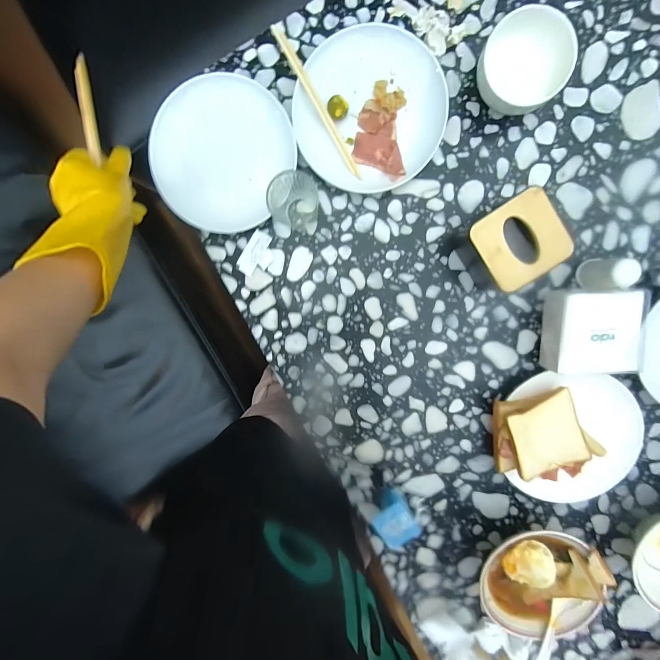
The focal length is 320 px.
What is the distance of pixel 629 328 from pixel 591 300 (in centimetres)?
6.9

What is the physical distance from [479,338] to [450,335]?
4.8cm

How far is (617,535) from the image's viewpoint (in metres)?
0.563

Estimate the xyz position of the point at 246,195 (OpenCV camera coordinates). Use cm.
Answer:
(-13.2, -21.5, 50.8)

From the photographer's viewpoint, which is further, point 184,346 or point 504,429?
point 184,346

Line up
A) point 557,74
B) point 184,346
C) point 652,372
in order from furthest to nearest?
point 184,346
point 652,372
point 557,74

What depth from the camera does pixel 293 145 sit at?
0.476 meters

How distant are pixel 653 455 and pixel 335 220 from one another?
0.666 meters

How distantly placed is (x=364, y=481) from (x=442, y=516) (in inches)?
6.00

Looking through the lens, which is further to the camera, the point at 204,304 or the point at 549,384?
the point at 204,304

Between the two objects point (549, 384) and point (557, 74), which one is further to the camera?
point (549, 384)

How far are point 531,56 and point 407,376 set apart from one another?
1.600ft

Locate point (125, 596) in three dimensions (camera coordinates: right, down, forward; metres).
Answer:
(-0.133, 0.174, 0.208)

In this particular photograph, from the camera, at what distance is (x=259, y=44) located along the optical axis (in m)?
0.479

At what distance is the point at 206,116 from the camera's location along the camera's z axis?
47.3 centimetres

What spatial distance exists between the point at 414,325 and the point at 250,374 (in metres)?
0.467

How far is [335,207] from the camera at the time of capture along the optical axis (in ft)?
1.669

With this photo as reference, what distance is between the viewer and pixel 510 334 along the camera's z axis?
1.708 ft

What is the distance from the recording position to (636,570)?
1.667 feet

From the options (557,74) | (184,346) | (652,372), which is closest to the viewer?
(557,74)

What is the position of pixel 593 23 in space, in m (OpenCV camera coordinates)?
(0.372, -0.433, 0.451)

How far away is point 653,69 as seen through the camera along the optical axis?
1.488 ft

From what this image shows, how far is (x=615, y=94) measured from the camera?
464 millimetres
